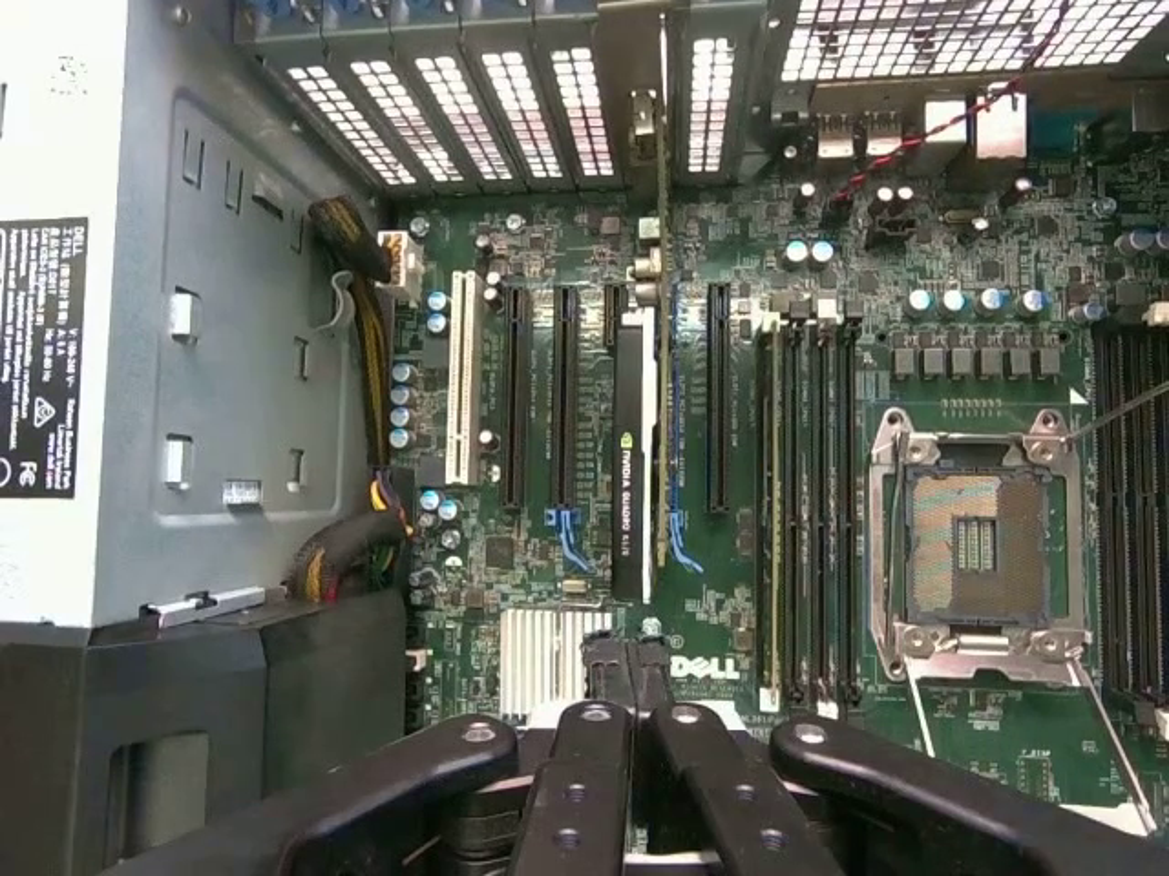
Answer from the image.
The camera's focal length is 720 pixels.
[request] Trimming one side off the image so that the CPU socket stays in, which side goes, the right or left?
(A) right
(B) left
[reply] (B)
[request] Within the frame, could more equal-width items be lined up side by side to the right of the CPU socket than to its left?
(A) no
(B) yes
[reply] (A)
